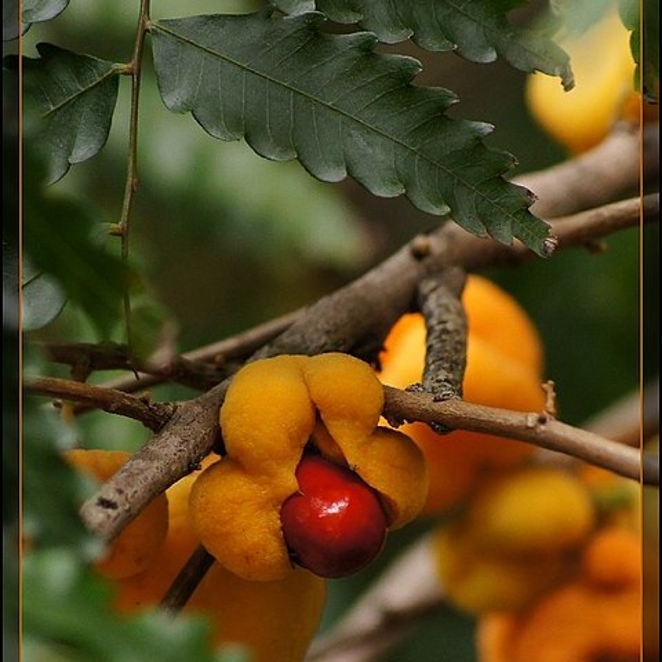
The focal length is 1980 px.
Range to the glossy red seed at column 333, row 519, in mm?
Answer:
Approx. 201 mm.
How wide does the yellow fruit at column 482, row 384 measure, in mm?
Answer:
Approx. 20 mm.
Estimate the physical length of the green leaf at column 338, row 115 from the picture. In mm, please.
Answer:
Approx. 46 mm.
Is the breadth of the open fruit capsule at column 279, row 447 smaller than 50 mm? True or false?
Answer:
True.
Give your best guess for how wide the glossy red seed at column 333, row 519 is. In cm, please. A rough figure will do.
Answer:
Approx. 1 cm.
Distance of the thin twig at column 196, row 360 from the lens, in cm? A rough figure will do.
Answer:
Approx. 23 cm.
